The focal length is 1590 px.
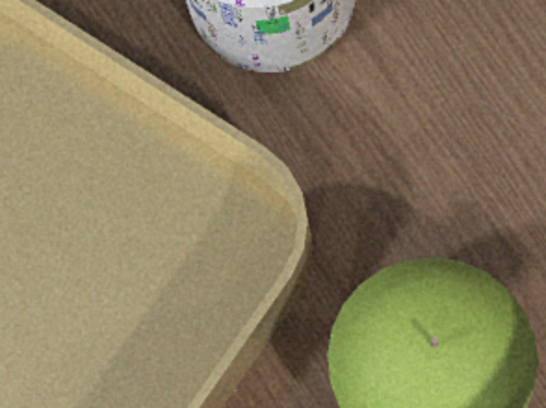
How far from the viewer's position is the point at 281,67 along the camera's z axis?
69.6cm

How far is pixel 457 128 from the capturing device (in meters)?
0.695

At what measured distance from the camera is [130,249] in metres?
0.689

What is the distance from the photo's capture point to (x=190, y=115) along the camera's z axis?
667 millimetres

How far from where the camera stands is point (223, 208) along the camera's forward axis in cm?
69.0

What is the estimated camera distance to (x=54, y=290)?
68.6cm

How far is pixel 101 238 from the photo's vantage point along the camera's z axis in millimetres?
691

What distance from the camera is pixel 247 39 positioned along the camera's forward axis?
663mm
